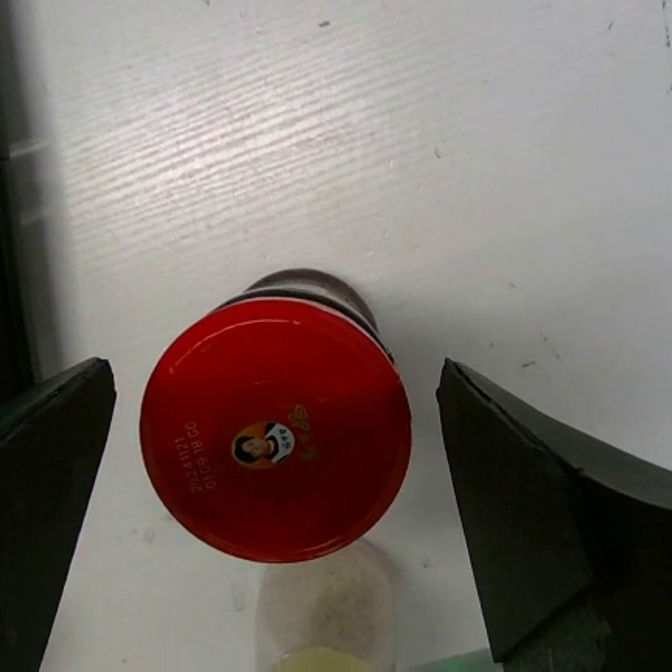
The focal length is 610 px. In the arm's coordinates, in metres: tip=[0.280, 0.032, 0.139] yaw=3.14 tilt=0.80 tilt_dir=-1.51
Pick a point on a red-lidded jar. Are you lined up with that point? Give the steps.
Red-lidded jar: at (277, 414)
Where the gripper would land if it went straight down: (275, 375)
Offset right in the image: about 0.001 m
Offset up in the image: about -0.008 m
Image right, in the arm's axes = (cos(yaw), sin(yaw)) = (cos(3.14), sin(3.14)) = (-1.000, 0.002)
Image up, in the arm's axes = (-sin(yaw), cos(yaw)) = (-0.002, -1.000)
Move = offset right * image right + offset up * image up = 0.001 * (-1.000, 0.002) + (-0.008) * (-0.002, -1.000) = (-0.001, 0.008) m
Target = tip + move = (0.280, 0.032) + (-0.001, 0.008) = (0.279, 0.040) m
Distance to move = sqrt((-0.001)^2 + 0.008^2) = 0.008 m
Lined up (within 0.02 m)? 0.008 < 0.02, so yes
